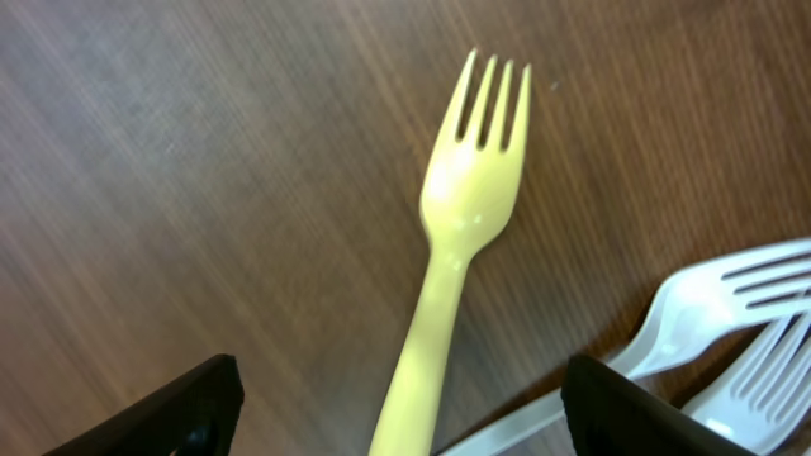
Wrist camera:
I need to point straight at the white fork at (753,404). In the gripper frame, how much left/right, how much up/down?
right 0.109 meters, down 0.033 meters
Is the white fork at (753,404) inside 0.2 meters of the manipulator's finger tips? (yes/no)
yes
